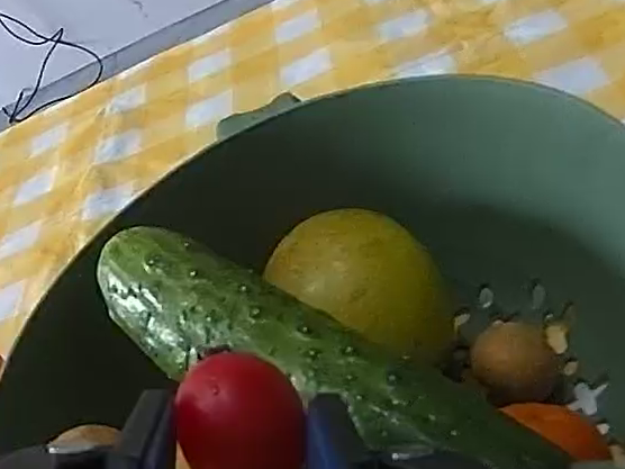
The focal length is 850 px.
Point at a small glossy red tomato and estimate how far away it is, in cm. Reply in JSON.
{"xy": [241, 421], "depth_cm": 13.2}
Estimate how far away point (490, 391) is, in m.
0.23
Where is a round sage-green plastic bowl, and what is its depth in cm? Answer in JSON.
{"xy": [515, 182], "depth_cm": 25.1}
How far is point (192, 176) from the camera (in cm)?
28.3
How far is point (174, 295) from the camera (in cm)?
22.4
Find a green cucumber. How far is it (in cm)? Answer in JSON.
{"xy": [184, 305], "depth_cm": 22.1}
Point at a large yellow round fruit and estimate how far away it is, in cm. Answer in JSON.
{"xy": [359, 269], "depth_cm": 24.1}
